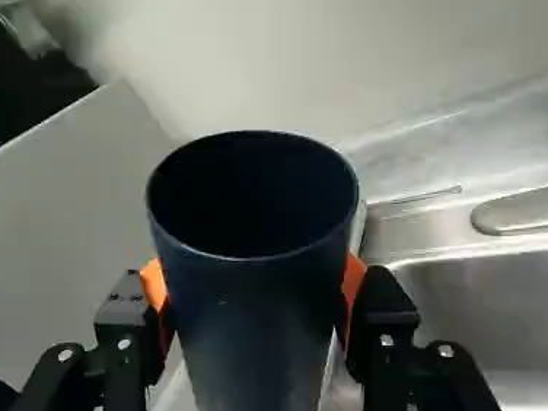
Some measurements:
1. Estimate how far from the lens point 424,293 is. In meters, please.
Around 0.411 m.
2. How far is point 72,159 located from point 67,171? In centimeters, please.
1.6 cm
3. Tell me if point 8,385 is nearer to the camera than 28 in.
yes
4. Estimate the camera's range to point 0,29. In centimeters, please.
Estimated at 37.3 cm.
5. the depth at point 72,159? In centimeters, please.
Point 72,159 sits about 38.4 cm away.
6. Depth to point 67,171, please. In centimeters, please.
Around 37.8 cm.
